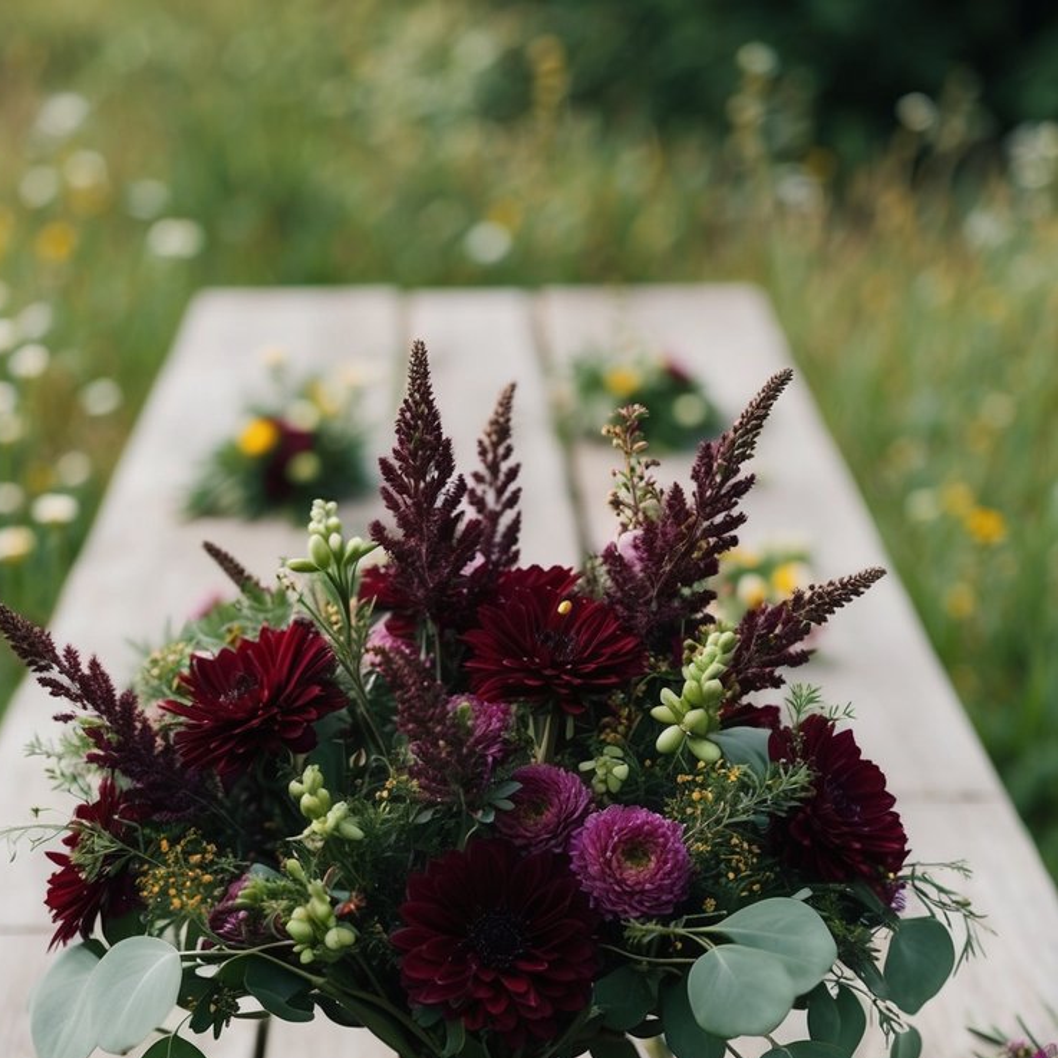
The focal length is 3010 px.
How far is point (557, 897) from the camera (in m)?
1.150
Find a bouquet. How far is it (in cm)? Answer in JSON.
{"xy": [488, 863], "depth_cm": 115.3}
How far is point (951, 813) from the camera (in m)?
1.830
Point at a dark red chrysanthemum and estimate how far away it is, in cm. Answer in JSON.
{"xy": [498, 942], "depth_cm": 115.0}
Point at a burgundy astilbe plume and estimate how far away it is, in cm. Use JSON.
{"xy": [425, 508], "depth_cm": 119.5}
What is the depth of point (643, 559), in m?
1.218
